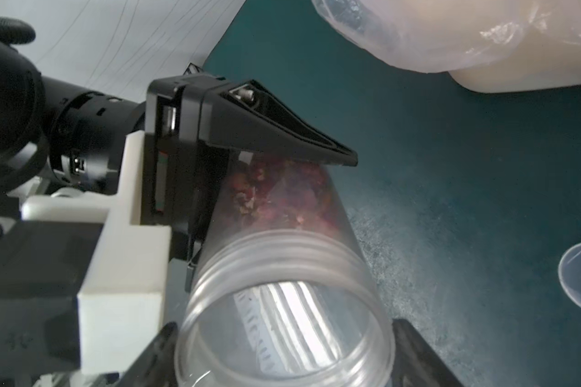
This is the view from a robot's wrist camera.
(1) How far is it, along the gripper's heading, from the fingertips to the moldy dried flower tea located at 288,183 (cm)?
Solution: 5.5
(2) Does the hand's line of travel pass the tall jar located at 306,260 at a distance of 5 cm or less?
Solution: yes
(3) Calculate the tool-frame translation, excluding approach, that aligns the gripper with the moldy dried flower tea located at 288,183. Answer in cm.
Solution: 0.2 to the right, 2.1 up
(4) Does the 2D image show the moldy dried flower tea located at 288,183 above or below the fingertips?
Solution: above
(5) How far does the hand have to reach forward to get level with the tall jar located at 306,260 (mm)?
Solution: 5
